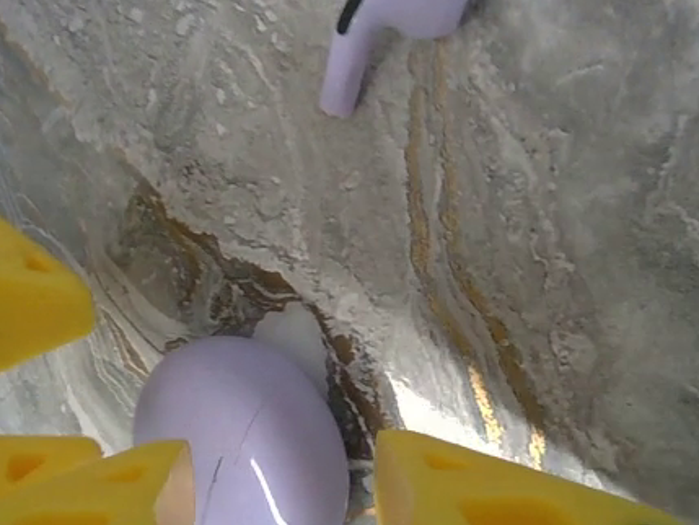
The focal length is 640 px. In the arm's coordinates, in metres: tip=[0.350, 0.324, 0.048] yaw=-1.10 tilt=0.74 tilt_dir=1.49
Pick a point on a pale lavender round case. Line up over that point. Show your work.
Pale lavender round case: at (258, 424)
Spot straight below the gripper: (384, 401)
Offset right in the image ≈ -0.014 m
Offset up in the image ≈ -0.002 m
Image right, in the arm's axes = (cos(yaw), sin(yaw)) = (cos(-1.10), sin(-1.10)) = (0.454, -0.891)
Image up, in the arm's axes = (-sin(yaw), cos(yaw)) = (0.891, 0.454)
Move = offset right * image right + offset up * image up = -0.014 * (0.454, -0.891) + (-0.002) * (0.891, 0.454) = (-0.008, 0.012) m
Target = tip + move = (0.350, 0.324) + (-0.008, 0.012) = (0.342, 0.336) m
Length of the move = sqrt((-0.008)^2 + 0.012^2) = 0.014 m
Lined up before moving (within 0.02 m)? 0.014 < 0.02, so yes
